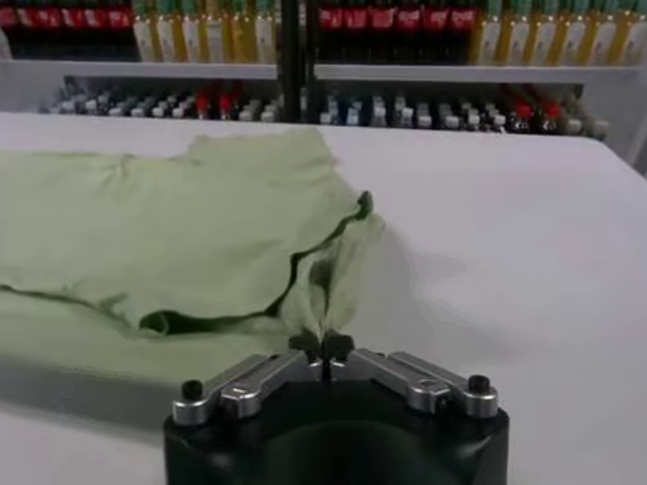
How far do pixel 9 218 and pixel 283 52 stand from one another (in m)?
0.932

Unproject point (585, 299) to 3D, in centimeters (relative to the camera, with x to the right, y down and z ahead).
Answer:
(19.5, 4.3, 32.5)

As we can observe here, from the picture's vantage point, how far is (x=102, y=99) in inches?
55.75

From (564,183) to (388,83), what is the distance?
109.9 cm

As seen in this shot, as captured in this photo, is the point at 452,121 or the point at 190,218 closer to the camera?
the point at 190,218

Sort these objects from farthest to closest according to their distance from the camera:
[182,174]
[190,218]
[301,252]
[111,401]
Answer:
[182,174], [190,218], [301,252], [111,401]

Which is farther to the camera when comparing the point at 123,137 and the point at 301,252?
the point at 123,137

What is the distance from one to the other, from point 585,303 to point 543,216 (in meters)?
0.123

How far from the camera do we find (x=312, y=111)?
4.278ft

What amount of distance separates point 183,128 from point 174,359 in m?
0.421

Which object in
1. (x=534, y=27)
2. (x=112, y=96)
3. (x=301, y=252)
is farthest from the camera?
(x=112, y=96)

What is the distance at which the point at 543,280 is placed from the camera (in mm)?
343

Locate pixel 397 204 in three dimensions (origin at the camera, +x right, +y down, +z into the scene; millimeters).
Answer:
(73, -37, 435)

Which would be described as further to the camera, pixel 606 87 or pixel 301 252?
pixel 606 87

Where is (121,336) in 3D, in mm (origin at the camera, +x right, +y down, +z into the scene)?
(-129, 60, 271)

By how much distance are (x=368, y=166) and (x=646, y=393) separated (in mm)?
335

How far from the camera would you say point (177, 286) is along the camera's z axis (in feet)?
1.012

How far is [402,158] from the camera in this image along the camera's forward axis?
1.723 ft

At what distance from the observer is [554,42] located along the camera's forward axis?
118.2 centimetres

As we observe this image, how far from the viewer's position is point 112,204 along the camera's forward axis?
407 mm

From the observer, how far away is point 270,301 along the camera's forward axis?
28.7 centimetres

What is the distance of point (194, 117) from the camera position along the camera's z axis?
1.376 meters

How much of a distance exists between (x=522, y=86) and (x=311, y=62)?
70.7 cm
